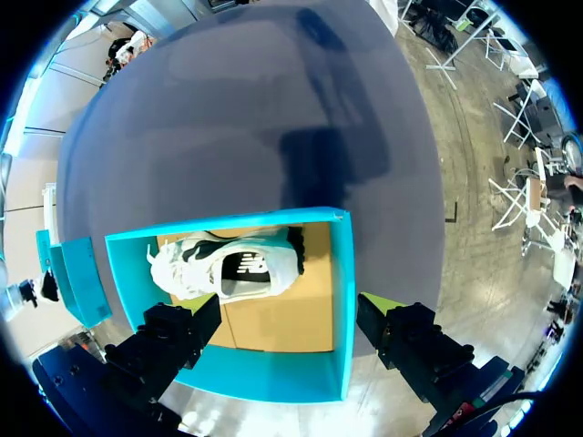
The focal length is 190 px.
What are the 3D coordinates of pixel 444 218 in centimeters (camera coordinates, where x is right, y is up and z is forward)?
(30.1, 0.8, 28.9)

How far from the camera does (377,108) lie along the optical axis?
28.2cm

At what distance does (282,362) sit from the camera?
31.1 centimetres

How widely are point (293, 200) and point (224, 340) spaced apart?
33.6cm

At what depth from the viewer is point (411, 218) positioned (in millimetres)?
297

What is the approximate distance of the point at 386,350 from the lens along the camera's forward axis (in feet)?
0.219

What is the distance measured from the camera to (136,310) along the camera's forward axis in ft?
0.811

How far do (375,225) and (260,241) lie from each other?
7.63 inches

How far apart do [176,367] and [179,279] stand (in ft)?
0.791

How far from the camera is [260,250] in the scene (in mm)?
227

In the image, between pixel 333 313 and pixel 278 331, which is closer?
pixel 333 313

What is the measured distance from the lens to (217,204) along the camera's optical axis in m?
0.329

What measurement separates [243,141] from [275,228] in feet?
0.539

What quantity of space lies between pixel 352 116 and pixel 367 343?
17.52 inches

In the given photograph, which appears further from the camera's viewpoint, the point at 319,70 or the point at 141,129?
the point at 141,129

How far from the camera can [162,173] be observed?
336 millimetres

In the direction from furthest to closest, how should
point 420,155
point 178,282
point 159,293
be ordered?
point 159,293 → point 420,155 → point 178,282

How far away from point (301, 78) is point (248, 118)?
0.423ft

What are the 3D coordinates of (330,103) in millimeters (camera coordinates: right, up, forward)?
(72, 213, 291)

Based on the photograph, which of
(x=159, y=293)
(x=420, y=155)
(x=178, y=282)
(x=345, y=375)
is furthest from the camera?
(x=159, y=293)

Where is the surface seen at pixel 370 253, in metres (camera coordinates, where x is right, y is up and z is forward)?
(0.139, -0.053, 0.311)

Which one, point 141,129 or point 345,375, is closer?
point 345,375

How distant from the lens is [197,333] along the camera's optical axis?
0.075 meters
